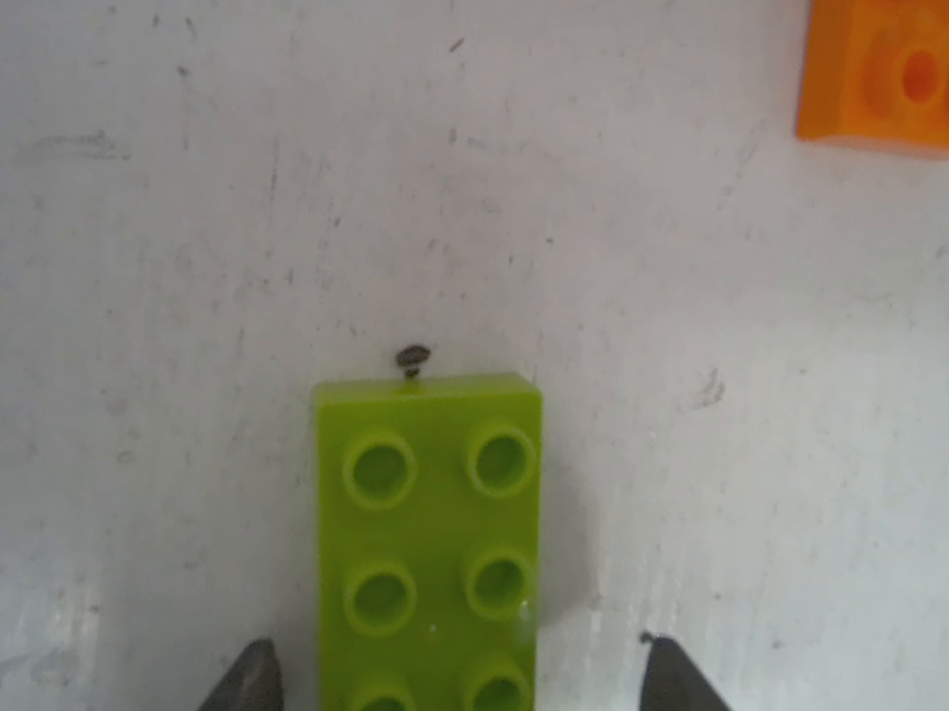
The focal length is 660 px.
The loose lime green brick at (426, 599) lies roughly 1.4 cm from the fingertips.
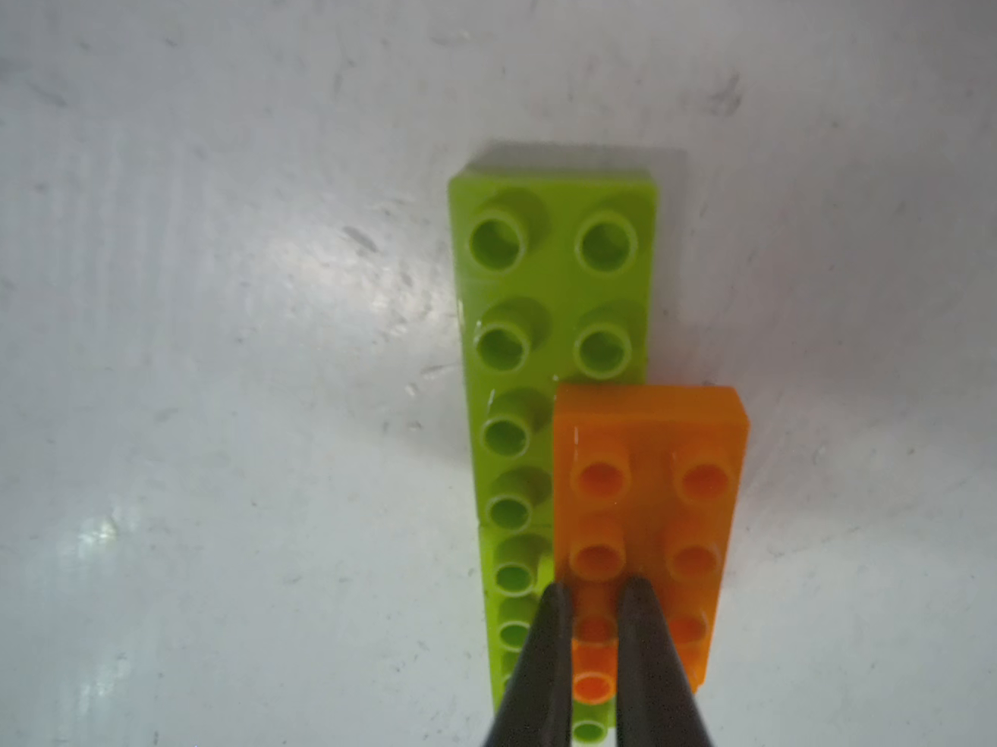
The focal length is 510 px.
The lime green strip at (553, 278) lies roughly 5.6 cm from the fingertips.
